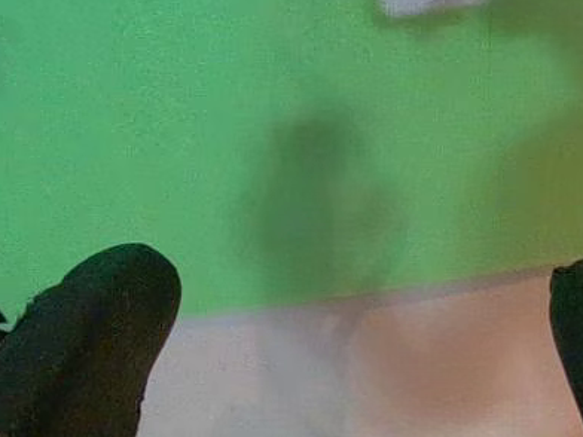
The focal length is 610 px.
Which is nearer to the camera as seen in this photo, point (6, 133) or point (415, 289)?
point (6, 133)

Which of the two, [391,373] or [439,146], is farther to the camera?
[391,373]

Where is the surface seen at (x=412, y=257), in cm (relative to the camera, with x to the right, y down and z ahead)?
(8.8, 2.9, 43.7)

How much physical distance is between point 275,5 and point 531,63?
0.15 meters

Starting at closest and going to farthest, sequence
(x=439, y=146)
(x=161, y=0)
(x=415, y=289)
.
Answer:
(x=161, y=0), (x=439, y=146), (x=415, y=289)

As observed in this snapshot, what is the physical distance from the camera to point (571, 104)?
1.209 feet

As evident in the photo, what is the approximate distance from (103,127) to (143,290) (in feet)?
0.98

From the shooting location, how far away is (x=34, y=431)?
0.202ft

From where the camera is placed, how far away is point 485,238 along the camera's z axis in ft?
1.40

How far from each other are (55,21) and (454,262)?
30.4cm

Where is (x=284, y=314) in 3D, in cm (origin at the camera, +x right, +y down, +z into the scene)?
(-0.5, 7.4, 46.4)

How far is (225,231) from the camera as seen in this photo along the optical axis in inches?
16.40

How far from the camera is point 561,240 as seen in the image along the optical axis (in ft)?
1.41

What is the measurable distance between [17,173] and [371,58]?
0.23 metres

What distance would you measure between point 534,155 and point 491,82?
0.06 metres

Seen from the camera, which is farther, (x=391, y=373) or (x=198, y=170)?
(x=391, y=373)

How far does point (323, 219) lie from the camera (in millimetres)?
414

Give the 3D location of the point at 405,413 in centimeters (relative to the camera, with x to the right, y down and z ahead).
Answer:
(10.4, 17.9, 54.6)

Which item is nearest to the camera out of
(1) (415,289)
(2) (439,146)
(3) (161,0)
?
(3) (161,0)

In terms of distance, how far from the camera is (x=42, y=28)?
328 millimetres

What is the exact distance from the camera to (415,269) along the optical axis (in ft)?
1.46

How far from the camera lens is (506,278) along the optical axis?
451 mm

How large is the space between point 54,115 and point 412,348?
321mm
